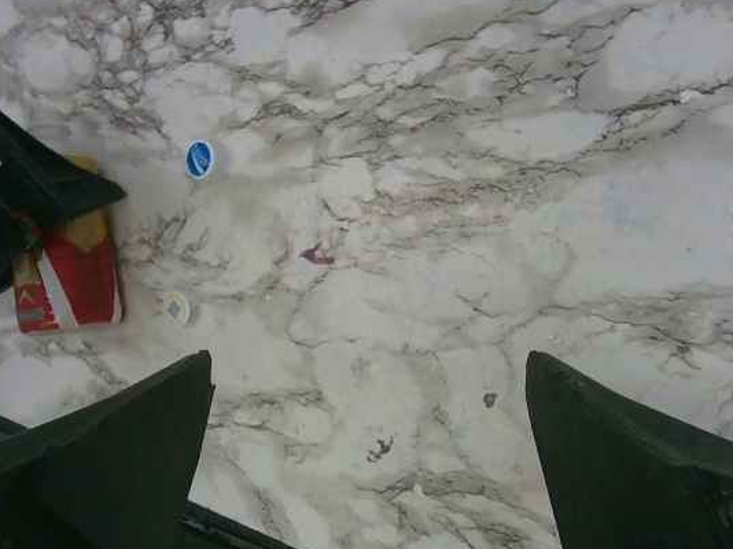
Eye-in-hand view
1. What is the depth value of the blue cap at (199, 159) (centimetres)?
The blue cap at (199, 159) sits about 39.9 cm away.
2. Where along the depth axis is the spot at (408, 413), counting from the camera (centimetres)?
Close to 33.4 cm.
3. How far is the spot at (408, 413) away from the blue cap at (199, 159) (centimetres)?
Looks like 23.5 cm.
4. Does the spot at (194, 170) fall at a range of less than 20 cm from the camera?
No
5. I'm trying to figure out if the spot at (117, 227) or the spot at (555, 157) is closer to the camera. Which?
Closer: the spot at (555, 157)
